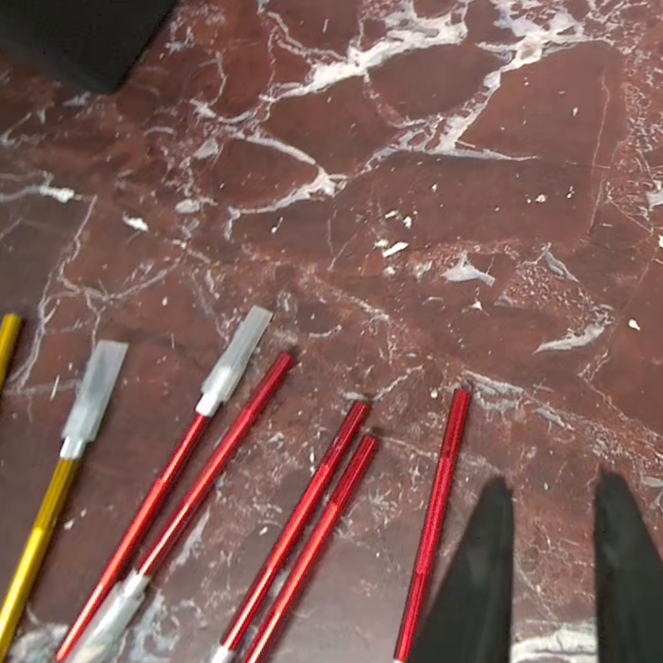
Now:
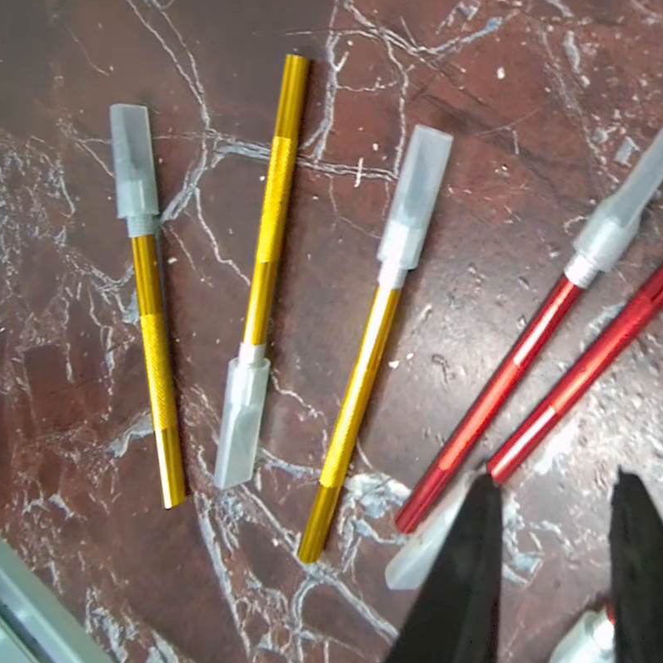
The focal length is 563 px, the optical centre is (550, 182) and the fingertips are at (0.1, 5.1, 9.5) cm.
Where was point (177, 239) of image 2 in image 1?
out of view
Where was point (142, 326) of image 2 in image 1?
out of view
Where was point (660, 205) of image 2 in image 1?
[259, 356]
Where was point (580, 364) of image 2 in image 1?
[206, 470]
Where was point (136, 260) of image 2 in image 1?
out of view
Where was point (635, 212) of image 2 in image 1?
[241, 363]
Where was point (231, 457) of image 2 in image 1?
out of view
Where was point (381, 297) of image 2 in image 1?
[60, 468]
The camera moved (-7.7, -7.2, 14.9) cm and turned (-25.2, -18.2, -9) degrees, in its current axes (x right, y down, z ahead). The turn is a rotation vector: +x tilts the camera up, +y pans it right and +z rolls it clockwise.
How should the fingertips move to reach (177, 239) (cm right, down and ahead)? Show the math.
In image 1: out of view, so can't triangulate
Depth ~ 21.5 cm
Right of the camera ~ -14.3 cm
Down from the camera ~ 2.0 cm
From the fingertips = (right, down, depth) - fingertips = (-14.3, 2.0, 21.5) - (0.1, 5.1, 9.5) = (-14.4, -3.1, 12.0) cm
Between the fingers? no
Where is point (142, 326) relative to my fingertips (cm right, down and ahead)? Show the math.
In image 1: out of view, so can't triangulate
Depth ~ 21.2 cm
Right of the camera ~ -15.4 cm
Down from the camera ~ 5.1 cm
From the fingertips = (right, down, depth) - fingertips = (-15.4, 5.1, 21.2) - (0.1, 5.1, 9.5) = (-15.5, 0.0, 11.7) cm
Between the fingers? no
